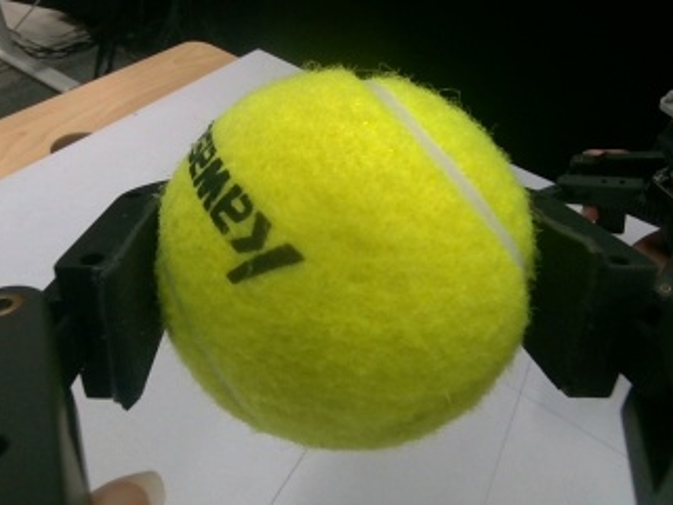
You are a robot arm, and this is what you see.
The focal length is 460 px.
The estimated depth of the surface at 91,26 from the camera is 183 cm.
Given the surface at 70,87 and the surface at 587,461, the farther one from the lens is the surface at 70,87.
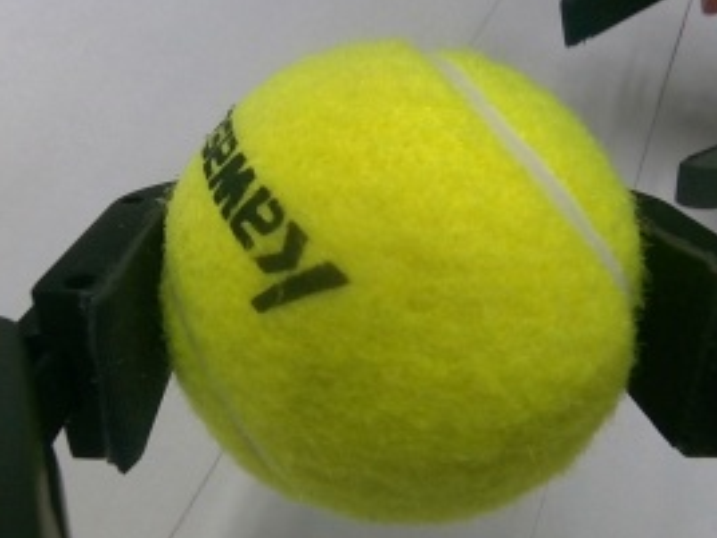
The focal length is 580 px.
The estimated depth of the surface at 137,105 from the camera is 23 cm.
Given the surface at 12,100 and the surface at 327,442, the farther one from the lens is the surface at 12,100.
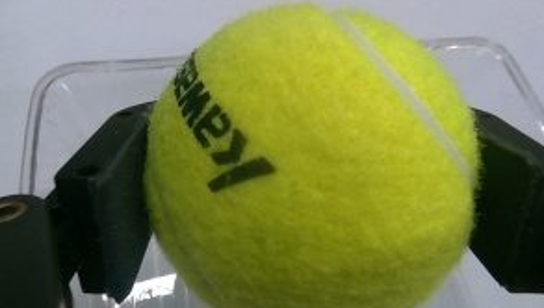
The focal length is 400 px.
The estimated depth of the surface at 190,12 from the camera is 24 cm.
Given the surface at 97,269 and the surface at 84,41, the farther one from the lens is the surface at 84,41.
